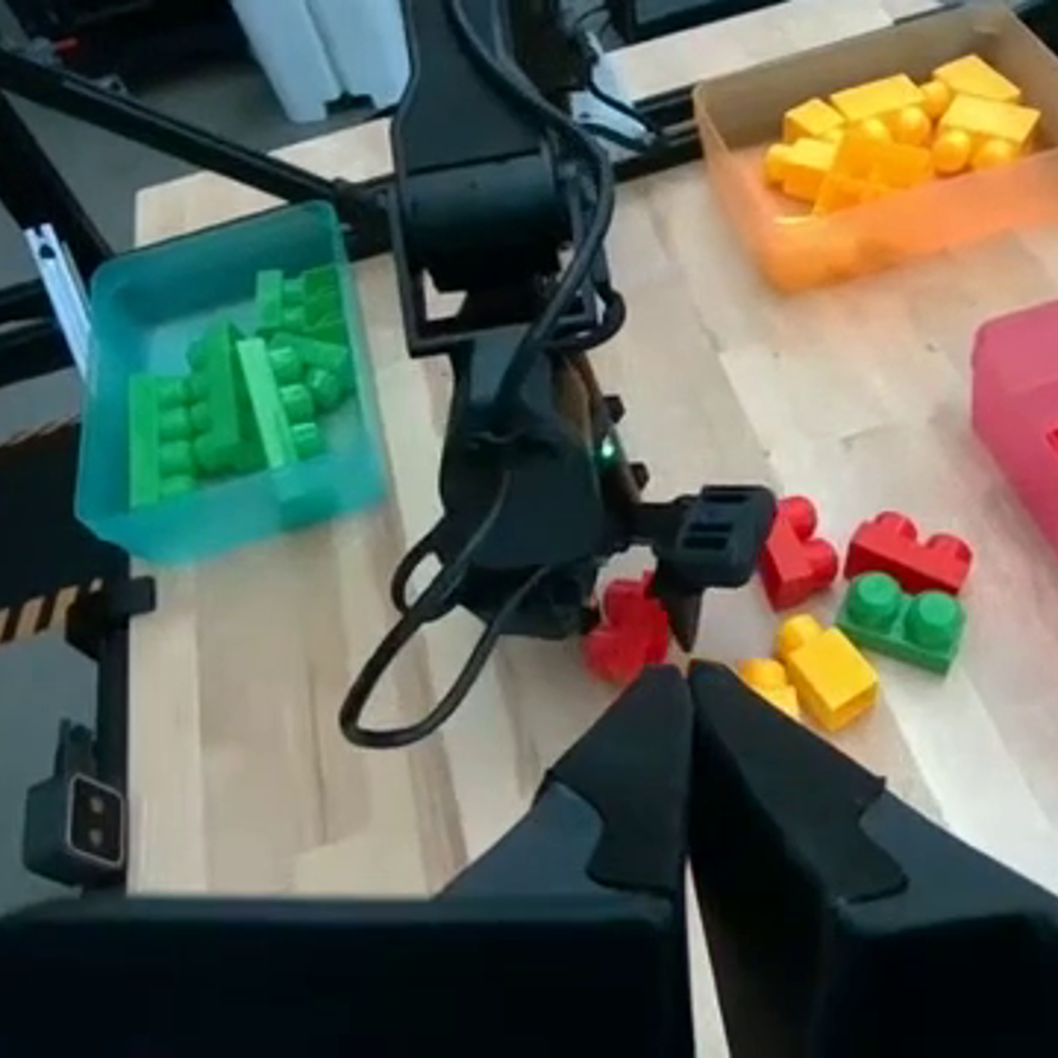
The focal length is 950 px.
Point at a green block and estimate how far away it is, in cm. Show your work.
Position in the image: (906, 627)
Endpoints: (843, 599), (960, 640)
Size in pixels = √((960 - 843)² + (640 - 599)²) = 124 px
Physical size ≈ 6.2 cm
Distance from the camera = focal length × physical size / size in pixels = 950 × 6.2 / 124 = 47.5 cm
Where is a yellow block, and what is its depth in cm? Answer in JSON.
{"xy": [980, 83], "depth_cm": 71.7}
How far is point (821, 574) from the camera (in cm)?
52.9
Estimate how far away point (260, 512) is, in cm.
60.0
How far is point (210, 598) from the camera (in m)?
0.607
